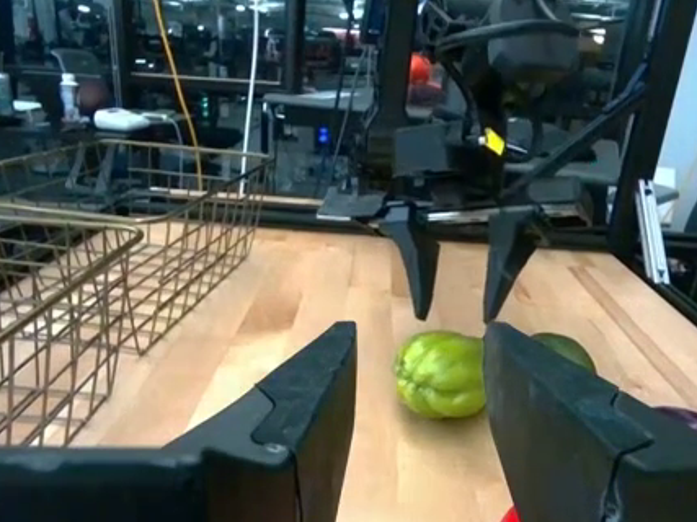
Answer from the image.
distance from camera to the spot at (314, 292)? I'd estimate 56.2 centimetres.
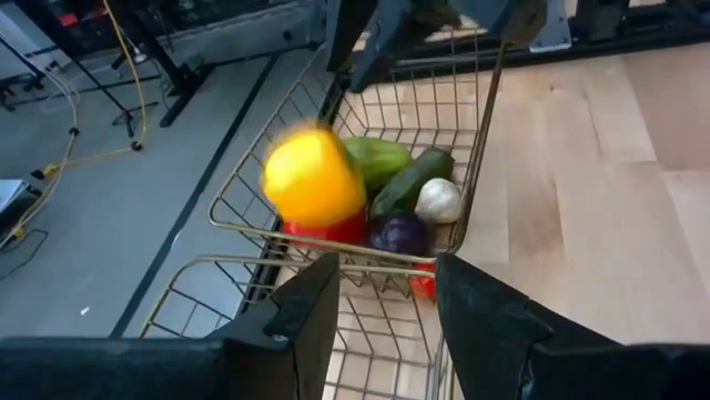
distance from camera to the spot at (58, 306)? I'd estimate 176.8 centimetres.
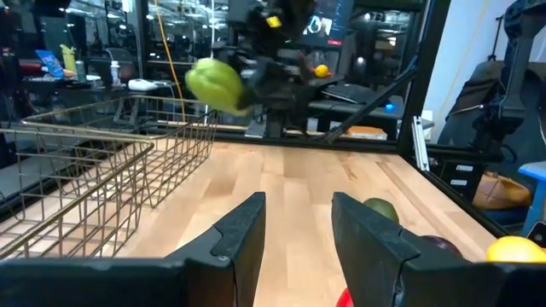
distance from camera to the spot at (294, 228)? I'd estimate 39.3 centimetres.
